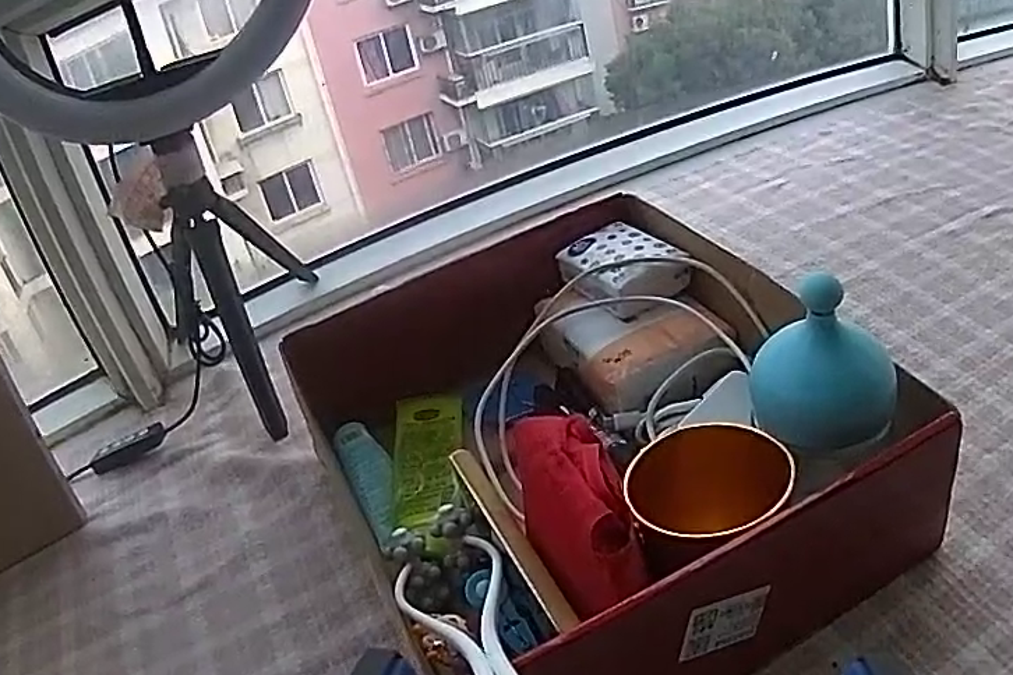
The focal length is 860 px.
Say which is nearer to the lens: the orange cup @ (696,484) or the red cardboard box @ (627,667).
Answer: the red cardboard box
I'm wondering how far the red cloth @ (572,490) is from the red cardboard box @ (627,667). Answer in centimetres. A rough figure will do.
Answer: 7 centimetres
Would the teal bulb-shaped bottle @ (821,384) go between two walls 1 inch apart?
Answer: no
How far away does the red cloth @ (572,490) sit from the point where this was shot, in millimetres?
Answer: 326 millimetres
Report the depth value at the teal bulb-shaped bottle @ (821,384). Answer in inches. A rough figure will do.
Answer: 14 inches
